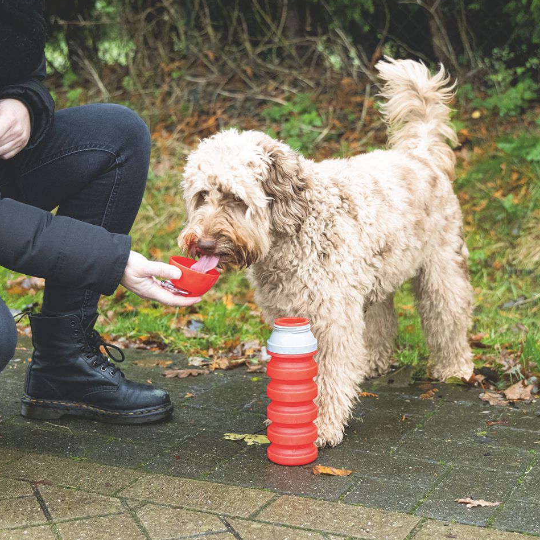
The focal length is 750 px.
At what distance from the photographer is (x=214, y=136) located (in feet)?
11.2

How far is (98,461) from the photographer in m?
3.16

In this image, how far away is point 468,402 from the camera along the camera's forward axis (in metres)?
3.91

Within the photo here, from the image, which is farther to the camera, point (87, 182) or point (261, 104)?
point (261, 104)

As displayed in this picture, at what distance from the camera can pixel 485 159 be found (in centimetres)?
732

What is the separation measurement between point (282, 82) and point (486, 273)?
389 centimetres

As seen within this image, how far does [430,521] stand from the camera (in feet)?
8.57

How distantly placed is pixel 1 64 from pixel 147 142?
78cm

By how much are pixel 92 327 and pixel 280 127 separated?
5.20 meters

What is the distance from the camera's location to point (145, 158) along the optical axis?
3.57m

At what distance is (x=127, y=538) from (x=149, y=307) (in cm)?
348

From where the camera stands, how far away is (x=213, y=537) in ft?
8.22

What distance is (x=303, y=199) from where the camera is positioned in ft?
11.2

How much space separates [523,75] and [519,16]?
64cm

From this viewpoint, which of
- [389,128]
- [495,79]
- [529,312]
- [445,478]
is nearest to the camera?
[445,478]

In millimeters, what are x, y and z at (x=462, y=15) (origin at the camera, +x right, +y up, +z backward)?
(2108, 2793, -8209)

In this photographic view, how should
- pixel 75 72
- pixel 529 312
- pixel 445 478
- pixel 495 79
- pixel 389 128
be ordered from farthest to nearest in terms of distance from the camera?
pixel 75 72, pixel 495 79, pixel 529 312, pixel 389 128, pixel 445 478

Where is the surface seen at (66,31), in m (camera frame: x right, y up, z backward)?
(-2.68, 3.15, -9.90)

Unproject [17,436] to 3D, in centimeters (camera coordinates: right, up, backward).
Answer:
(-116, -76, -345)

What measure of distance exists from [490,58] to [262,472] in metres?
6.55

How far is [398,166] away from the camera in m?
4.05

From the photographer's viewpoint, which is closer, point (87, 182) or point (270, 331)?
point (87, 182)
